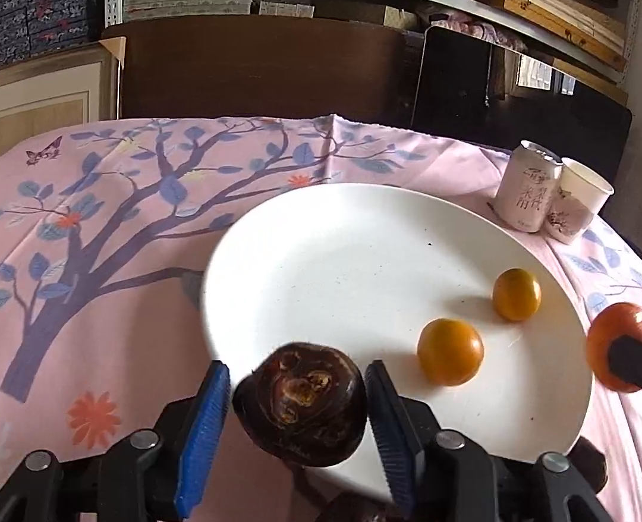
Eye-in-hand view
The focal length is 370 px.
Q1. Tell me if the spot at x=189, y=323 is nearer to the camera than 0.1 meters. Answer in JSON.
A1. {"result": false}

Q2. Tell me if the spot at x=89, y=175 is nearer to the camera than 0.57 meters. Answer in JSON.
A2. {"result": true}

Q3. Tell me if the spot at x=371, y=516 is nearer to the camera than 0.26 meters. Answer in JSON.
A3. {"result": true}

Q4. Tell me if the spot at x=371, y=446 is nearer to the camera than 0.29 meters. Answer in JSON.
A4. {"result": true}

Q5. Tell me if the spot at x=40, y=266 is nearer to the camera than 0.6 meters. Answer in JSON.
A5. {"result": true}

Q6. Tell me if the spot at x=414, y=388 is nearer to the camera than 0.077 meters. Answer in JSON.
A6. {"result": false}

